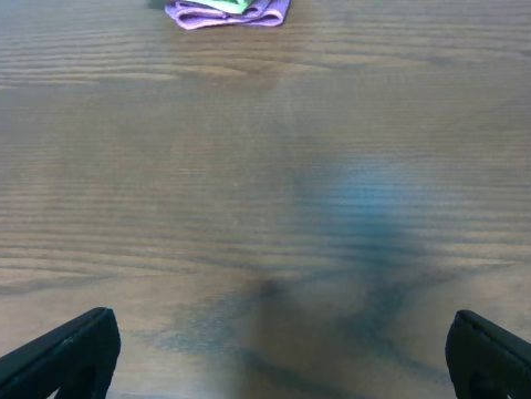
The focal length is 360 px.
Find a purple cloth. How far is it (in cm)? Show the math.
Location: (194, 16)
Edge pixels: (168, 14), (284, 14)
Apparent size = 284 - 168 = 116 px
Actual size: about 11.1 cm
Distance = focal length * actual size / apparent size = 360 * 11.1 / 116 = 34.4 cm
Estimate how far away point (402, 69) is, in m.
0.306
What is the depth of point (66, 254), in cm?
23.8
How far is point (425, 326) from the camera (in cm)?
20.2
